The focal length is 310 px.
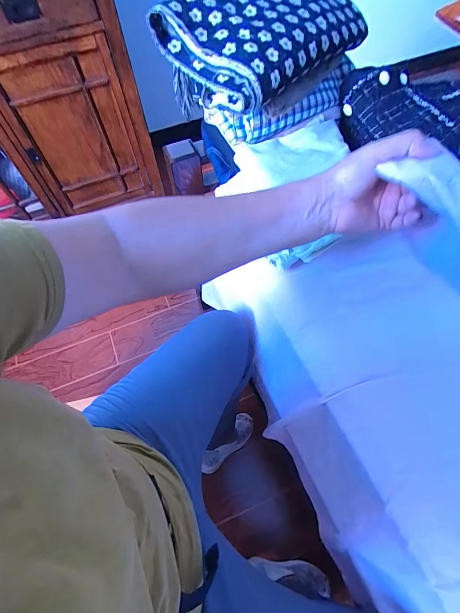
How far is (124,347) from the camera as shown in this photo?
1165 millimetres

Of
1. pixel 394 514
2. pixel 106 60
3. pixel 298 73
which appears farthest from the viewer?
pixel 106 60

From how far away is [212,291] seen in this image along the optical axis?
0.871 metres

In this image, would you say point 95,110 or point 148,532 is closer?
point 148,532

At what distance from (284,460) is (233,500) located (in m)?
0.194

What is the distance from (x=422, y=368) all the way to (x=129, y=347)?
0.972 m

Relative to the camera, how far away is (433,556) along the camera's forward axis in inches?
14.26

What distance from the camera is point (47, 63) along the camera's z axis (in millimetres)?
1003

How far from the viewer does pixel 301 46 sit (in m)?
0.473

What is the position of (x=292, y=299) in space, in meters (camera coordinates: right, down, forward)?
(0.112, -0.010, 0.555)

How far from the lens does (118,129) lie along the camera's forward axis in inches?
49.88

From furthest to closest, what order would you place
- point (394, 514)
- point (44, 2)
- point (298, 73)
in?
point (44, 2) → point (298, 73) → point (394, 514)

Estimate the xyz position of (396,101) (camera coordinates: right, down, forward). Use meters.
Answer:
(0.283, -0.344, 0.555)

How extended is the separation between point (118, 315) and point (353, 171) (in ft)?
3.596

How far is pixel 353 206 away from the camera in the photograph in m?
0.309

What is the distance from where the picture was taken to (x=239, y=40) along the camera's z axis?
0.446m

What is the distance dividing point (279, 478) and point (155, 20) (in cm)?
105.7

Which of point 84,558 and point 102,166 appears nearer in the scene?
point 84,558

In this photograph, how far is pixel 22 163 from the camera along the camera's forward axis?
1176 millimetres

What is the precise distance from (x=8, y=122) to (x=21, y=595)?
1.362 metres

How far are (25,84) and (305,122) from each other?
0.991 meters

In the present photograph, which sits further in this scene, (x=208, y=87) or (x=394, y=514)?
(x=208, y=87)

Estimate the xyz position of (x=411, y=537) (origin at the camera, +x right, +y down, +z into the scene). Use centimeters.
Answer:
(23.0, 29.5, 37.7)
